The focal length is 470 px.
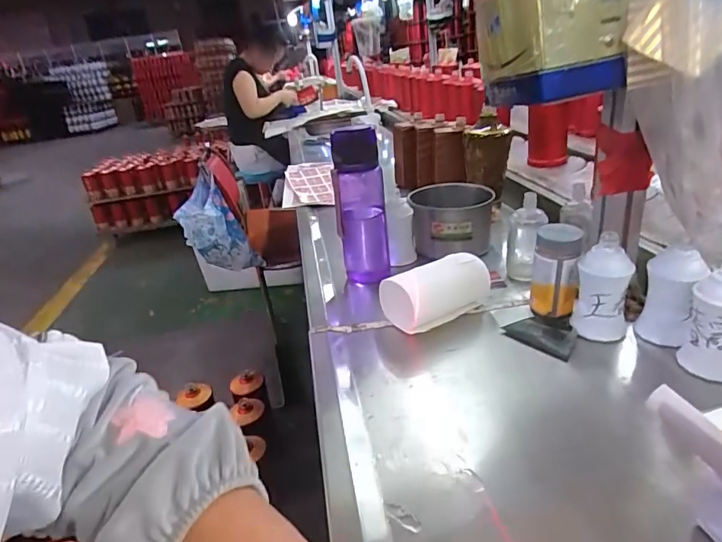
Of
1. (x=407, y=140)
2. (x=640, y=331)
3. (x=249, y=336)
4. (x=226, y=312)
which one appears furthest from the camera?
(x=226, y=312)

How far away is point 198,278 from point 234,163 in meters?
0.68

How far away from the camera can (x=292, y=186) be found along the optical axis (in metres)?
1.15

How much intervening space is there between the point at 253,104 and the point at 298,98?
0.26m

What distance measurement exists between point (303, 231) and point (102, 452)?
2.904ft

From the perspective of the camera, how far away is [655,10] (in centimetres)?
42.2

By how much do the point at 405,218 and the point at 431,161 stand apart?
0.39m

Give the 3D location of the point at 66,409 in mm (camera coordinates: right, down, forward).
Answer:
(-161, 76, 259)

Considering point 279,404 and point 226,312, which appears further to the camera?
point 226,312

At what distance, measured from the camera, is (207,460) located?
0.27 meters

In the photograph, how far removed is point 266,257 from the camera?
63.99 inches

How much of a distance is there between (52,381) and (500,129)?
83.1 cm

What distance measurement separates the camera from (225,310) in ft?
6.84

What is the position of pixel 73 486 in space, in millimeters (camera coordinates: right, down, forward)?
(-161, 121, 264)

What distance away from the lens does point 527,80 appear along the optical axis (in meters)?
0.46

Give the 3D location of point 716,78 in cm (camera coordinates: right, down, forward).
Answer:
(30.9, -16.8, 41.1)

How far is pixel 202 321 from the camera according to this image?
6.980 feet

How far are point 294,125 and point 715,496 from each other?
2.26m

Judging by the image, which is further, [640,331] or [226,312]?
[226,312]

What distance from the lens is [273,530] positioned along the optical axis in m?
0.25

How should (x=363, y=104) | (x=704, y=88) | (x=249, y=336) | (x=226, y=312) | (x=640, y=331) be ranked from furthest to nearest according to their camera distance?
(x=363, y=104), (x=226, y=312), (x=249, y=336), (x=640, y=331), (x=704, y=88)

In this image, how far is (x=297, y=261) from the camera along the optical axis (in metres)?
1.51

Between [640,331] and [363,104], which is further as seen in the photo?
[363,104]
